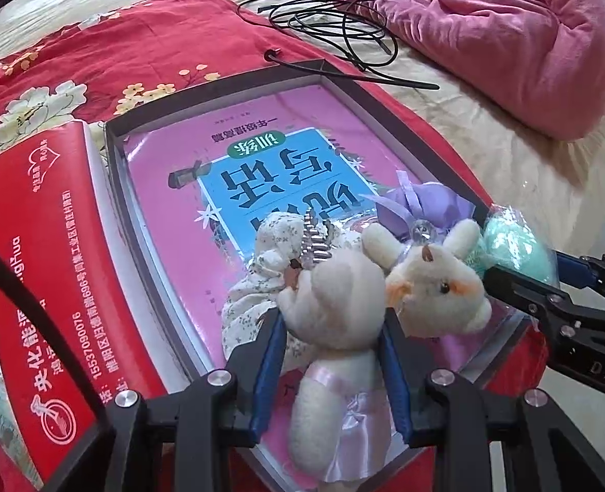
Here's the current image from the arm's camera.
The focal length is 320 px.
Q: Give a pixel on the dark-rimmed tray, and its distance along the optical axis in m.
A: (112, 164), 0.193 meters
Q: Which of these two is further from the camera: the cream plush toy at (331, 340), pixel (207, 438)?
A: The cream plush toy at (331, 340).
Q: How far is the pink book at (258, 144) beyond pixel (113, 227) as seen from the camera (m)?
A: 0.122 meters.
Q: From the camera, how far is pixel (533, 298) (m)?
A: 0.128 meters.
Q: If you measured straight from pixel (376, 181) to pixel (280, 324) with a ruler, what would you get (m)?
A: 0.173 meters.
